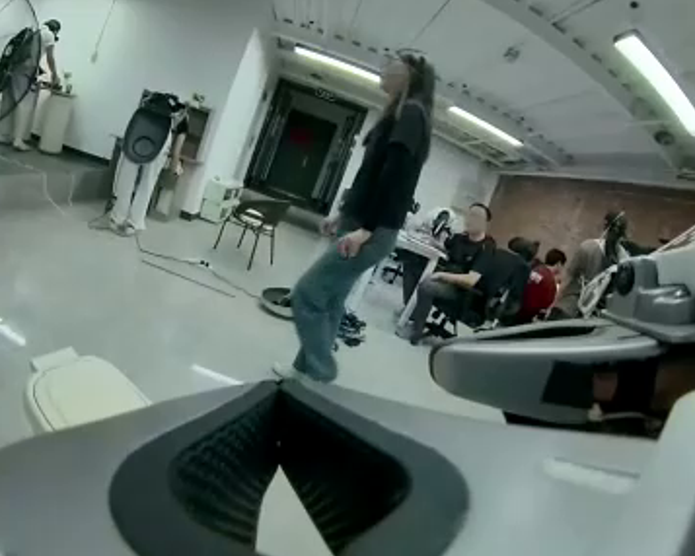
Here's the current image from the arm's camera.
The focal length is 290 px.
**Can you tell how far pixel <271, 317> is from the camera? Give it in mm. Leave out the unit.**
1884

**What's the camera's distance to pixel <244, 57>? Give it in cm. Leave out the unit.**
254.6

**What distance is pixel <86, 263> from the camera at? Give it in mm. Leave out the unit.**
1357

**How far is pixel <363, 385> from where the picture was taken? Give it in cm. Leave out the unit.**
164.7

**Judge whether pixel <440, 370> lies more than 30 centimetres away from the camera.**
No.

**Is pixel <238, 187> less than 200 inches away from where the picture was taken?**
Yes.

